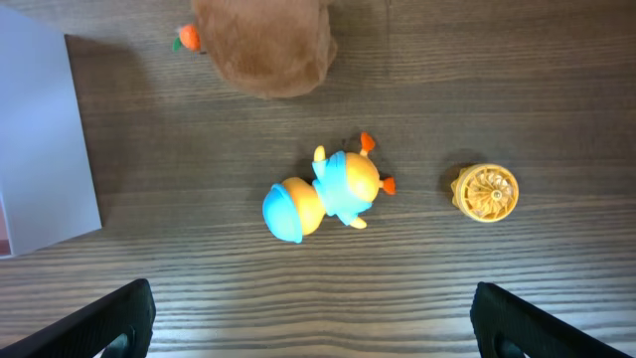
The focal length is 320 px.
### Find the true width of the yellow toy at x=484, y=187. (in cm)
Looks like 5.3 cm.

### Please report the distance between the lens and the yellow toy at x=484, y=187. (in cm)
Depth: 27.4 cm.

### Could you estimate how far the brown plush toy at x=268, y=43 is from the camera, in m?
Maybe 0.212 m.

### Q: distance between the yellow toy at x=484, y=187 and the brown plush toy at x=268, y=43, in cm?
Estimated: 20.9 cm.

